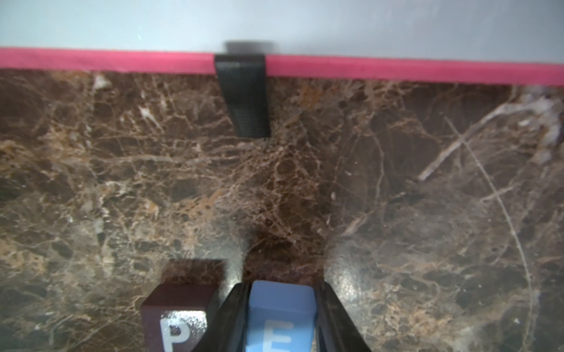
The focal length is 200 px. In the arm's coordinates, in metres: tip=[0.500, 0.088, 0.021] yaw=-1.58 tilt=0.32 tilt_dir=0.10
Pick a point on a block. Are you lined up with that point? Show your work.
Block: pixel (283, 308)
Going straight down, the gripper lands at: (280, 293)
Error right in the image ≈ 0.002 m
Error up in the image ≈ 0.003 m
Image right, in the arm's axes = (cos(yaw), sin(yaw)) = (cos(-1.58), sin(-1.58)) = (-0.009, -1.000)
Image up, in the arm's axes = (-sin(yaw), cos(yaw)) = (1.000, -0.009)
Move = error right × image right + error up × image up = 0.002 × (-0.009, -1.000) + 0.003 × (1.000, -0.009) = (0.003, -0.002) m
New position = tip + move = (0.500, 0.088) + (0.003, -0.002) = (0.503, 0.086) m
Length of the move = √(0.003² + (-0.002)²) = 0.004 m
Lined up (within 0.02 m)? 0.004 < 0.02, so yes
